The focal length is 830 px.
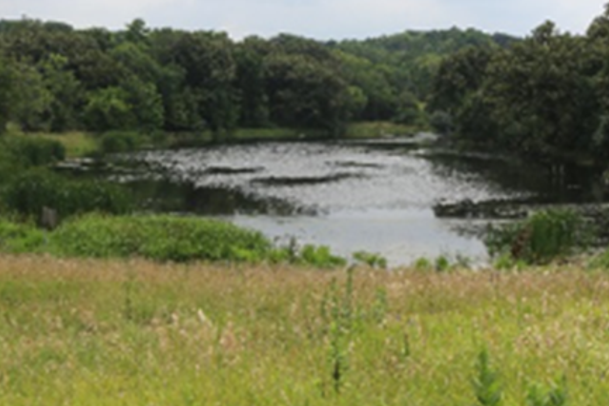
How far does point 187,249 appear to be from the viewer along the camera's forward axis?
22.2m

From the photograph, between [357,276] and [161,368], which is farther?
[357,276]

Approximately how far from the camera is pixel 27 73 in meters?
72.4

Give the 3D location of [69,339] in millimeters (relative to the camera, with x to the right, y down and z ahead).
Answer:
(-2321, 1347, 8429)

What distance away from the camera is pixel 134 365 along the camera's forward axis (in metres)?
6.89

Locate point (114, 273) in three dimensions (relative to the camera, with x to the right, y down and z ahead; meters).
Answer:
(-3.24, 1.20, 14.48)

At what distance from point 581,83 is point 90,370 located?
54643mm

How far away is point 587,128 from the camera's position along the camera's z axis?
5717cm

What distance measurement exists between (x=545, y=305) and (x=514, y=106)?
5564cm

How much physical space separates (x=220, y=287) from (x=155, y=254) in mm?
10155

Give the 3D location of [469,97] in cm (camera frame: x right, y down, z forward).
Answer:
(1563, -1001, 7795)

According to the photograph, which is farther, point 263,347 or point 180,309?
point 180,309

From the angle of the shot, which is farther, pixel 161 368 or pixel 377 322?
pixel 377 322

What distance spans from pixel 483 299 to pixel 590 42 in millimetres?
56608

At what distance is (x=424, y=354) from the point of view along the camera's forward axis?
6.10 m

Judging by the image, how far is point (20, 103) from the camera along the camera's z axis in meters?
61.6

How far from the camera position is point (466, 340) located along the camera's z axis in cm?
653

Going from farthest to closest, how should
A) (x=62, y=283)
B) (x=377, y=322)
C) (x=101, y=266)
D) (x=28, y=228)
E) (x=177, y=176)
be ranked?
(x=177, y=176) → (x=28, y=228) → (x=101, y=266) → (x=62, y=283) → (x=377, y=322)

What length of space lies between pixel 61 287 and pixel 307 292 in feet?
15.9

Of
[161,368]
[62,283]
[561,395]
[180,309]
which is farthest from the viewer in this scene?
[62,283]

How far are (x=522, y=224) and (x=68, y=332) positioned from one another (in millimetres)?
18830

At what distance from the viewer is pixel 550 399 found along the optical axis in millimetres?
3708

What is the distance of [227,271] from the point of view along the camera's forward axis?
1460 centimetres
